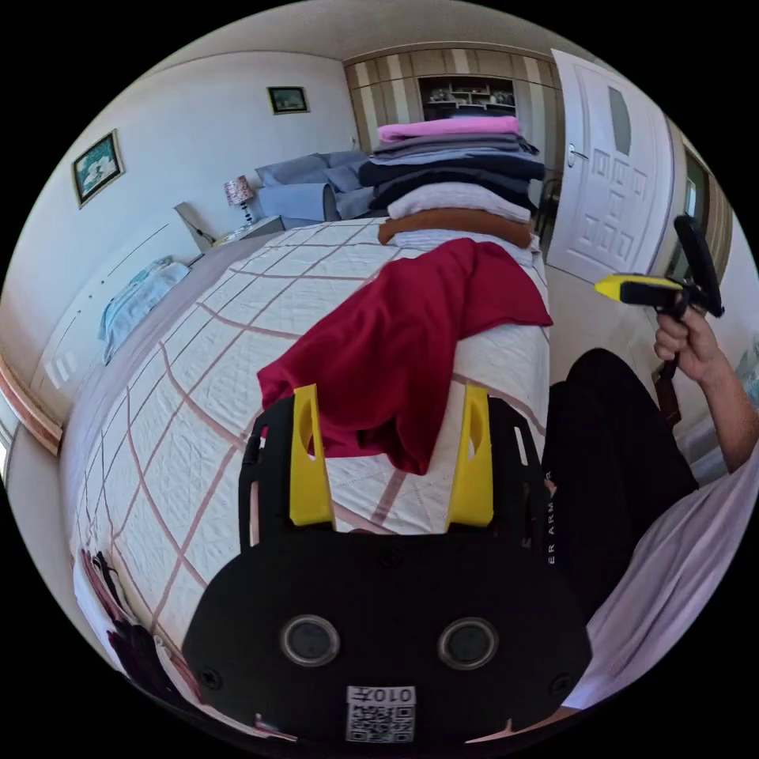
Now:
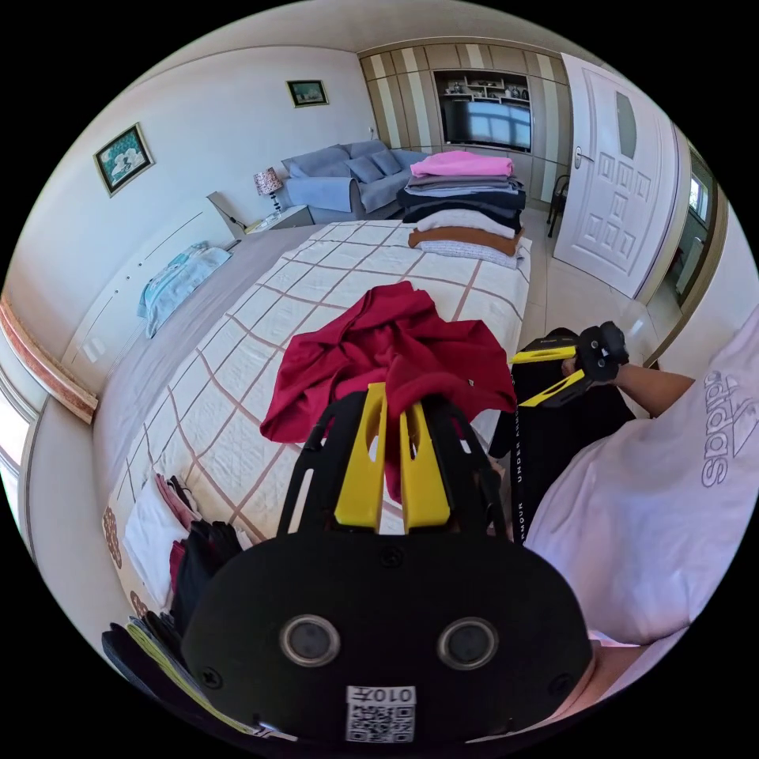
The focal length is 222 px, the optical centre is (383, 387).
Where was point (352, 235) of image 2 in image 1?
[312, 237]
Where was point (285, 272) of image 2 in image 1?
[226, 286]
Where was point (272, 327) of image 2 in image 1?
[190, 363]
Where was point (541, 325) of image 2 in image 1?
hidden
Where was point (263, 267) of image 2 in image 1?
[209, 282]
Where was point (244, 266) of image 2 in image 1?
[195, 282]
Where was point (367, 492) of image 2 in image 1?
moved
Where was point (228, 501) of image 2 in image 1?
[145, 603]
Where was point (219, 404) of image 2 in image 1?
[129, 470]
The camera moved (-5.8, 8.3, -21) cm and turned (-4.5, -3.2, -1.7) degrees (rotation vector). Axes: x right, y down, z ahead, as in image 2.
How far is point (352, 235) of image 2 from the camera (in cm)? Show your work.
Match in image 1: (312, 237)
Lens distortion: too large to triangulate
Estimated depth ≈ 81.5 cm
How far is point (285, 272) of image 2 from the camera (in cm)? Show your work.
Match in image 1: (226, 286)
Lens distortion: too large to triangulate
Estimated depth ≈ 76.0 cm
